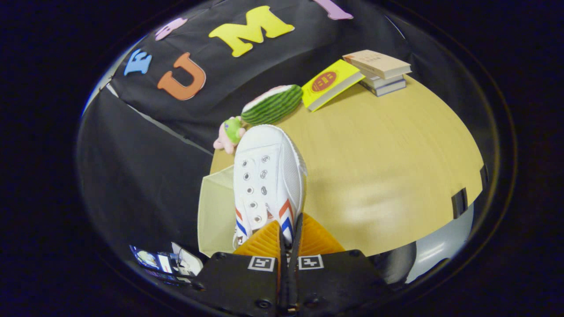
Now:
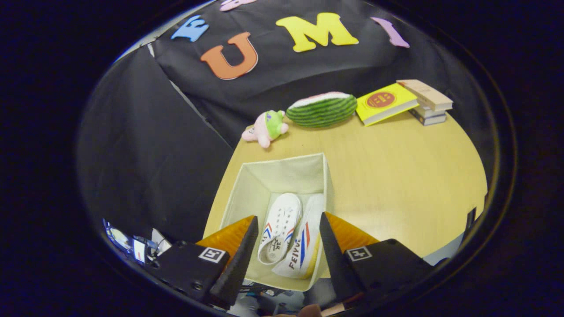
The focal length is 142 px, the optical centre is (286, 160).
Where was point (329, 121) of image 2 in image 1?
[276, 117]
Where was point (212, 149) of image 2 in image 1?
[197, 160]
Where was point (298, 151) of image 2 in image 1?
hidden
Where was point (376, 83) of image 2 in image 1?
[323, 64]
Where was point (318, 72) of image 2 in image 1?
[261, 70]
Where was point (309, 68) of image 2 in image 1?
[252, 69]
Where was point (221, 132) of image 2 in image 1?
[201, 145]
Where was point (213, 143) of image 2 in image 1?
[197, 155]
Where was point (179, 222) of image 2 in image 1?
[190, 230]
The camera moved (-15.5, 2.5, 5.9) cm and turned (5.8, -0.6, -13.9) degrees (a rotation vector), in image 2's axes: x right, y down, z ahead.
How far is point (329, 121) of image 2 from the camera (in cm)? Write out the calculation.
Same point in image 1: (276, 117)
Lens distortion: too large to triangulate
Estimated depth ≈ 51.9 cm
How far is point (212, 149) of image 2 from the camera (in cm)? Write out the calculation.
Same point in image 1: (197, 160)
Lens distortion: too large to triangulate
Estimated depth ≈ 93.0 cm
